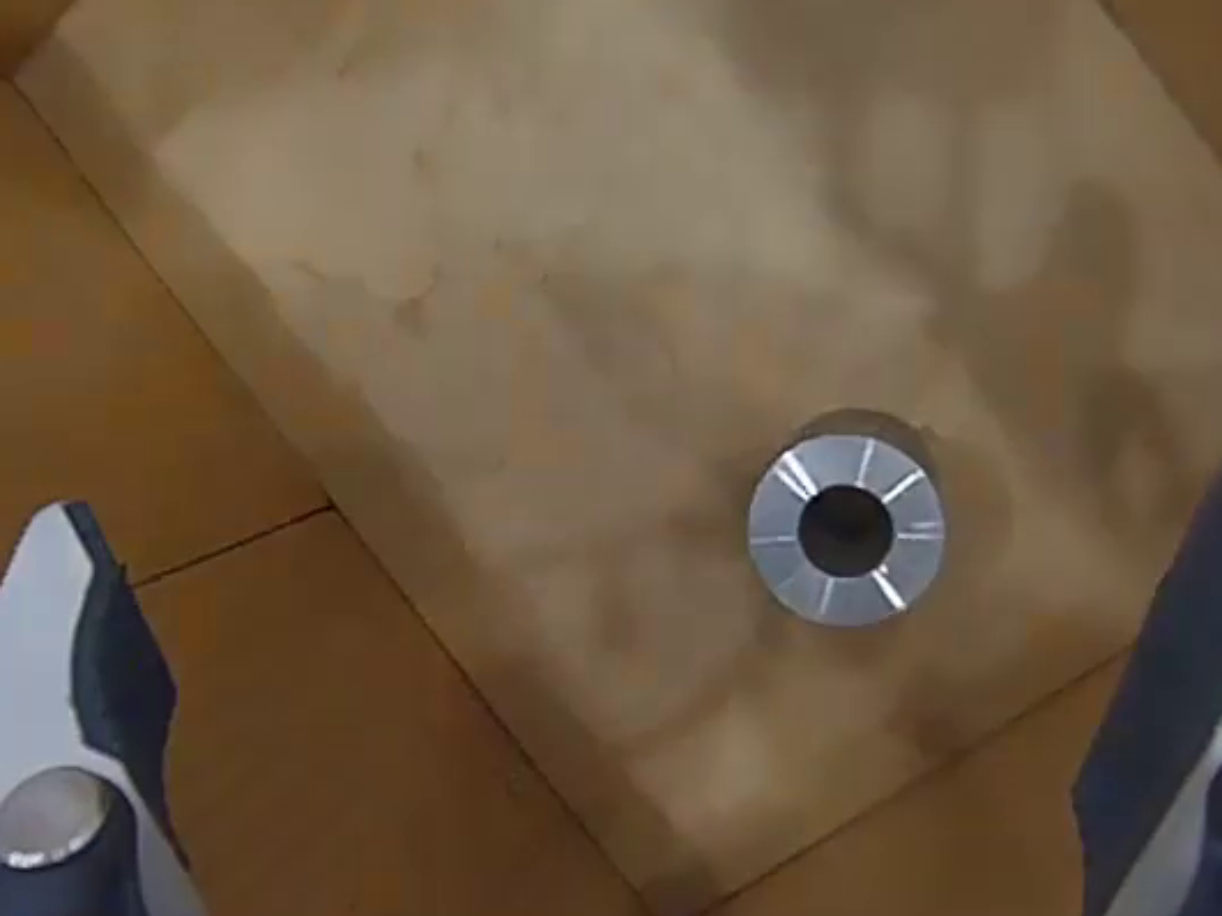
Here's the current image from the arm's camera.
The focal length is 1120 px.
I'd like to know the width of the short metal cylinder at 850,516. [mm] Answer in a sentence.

That'd be about 38 millimetres.

